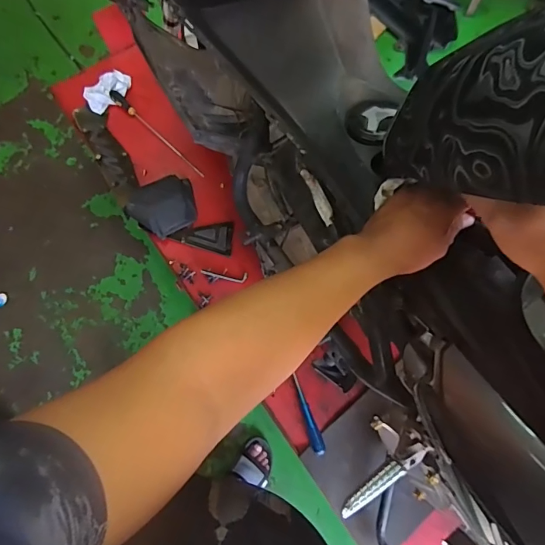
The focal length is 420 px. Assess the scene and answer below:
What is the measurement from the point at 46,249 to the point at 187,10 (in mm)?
1255

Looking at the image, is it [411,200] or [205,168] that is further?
[205,168]

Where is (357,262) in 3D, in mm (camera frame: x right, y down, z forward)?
(82, -12, 412)

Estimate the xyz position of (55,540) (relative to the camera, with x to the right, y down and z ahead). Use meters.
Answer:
(-0.102, 0.123, 0.200)

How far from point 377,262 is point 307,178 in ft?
0.910

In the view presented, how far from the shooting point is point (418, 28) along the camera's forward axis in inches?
73.23

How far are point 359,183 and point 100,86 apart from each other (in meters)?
0.996

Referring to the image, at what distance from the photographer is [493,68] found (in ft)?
0.952

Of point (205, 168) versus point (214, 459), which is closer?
point (205, 168)

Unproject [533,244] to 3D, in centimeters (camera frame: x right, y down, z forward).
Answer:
(21.5, -2.6, 35.6)

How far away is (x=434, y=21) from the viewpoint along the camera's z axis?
70.94 inches

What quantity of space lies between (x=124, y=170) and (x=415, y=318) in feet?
3.114

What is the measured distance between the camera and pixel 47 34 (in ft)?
5.823

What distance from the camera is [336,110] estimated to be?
61.6 cm

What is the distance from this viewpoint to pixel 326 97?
0.616 m

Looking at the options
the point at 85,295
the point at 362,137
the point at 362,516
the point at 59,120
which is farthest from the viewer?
the point at 59,120

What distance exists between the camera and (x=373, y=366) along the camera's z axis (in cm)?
67.3

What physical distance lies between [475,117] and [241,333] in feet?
0.770

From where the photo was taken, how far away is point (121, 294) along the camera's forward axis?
1.488 metres

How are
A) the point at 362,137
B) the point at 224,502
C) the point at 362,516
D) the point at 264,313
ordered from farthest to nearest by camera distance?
the point at 362,516 → the point at 362,137 → the point at 224,502 → the point at 264,313

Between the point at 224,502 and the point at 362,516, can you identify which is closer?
the point at 224,502

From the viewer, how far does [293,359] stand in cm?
37.4

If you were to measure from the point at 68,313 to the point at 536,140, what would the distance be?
1.495 meters
